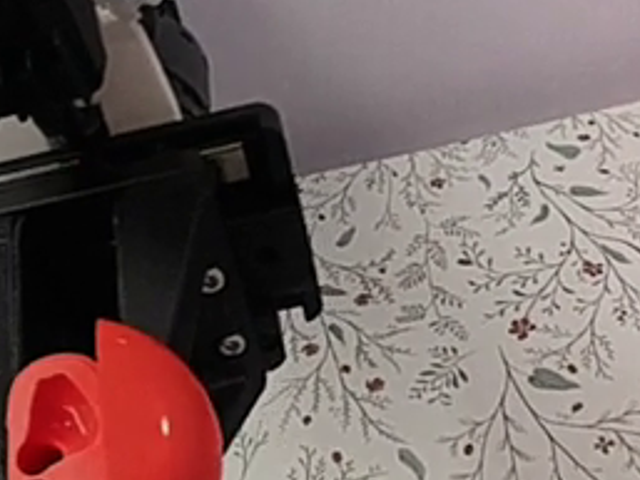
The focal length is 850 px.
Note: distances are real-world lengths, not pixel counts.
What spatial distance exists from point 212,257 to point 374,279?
439 millimetres

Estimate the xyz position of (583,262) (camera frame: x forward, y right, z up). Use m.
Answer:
(0.592, 0.189, -0.019)

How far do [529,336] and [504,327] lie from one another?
2.0cm

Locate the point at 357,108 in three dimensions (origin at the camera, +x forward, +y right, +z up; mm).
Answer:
(780, 35, 122)

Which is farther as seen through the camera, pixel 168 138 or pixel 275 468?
pixel 275 468

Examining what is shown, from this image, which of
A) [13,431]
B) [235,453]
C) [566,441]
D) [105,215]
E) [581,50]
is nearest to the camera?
[13,431]

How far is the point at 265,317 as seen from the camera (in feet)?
0.718

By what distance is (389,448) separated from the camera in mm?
499

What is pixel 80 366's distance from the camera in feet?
0.493

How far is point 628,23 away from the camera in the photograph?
0.765 metres

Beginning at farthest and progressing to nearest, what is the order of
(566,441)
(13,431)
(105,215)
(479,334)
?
(479,334) → (566,441) → (105,215) → (13,431)

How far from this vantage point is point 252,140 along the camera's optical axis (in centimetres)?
20.3

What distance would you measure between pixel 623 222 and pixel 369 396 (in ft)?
0.789

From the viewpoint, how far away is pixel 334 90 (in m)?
0.767

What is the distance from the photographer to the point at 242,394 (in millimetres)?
208

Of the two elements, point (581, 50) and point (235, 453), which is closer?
point (235, 453)

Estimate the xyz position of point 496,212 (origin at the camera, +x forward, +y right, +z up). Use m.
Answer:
(0.655, 0.138, 0.020)

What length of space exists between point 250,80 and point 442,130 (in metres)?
0.193

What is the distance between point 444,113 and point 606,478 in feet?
1.409

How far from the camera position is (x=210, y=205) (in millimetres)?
185

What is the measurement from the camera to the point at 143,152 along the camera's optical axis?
20.3 centimetres

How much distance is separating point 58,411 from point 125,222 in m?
0.046

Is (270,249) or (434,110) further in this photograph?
(434,110)
